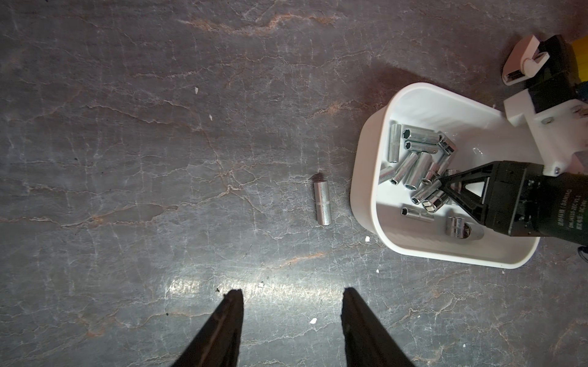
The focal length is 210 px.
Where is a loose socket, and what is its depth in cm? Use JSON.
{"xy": [322, 203], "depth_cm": 23.8}
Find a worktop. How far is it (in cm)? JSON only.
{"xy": [159, 158], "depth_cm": 20.9}
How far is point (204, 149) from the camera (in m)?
0.219
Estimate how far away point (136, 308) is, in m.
0.205
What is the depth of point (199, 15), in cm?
21.6
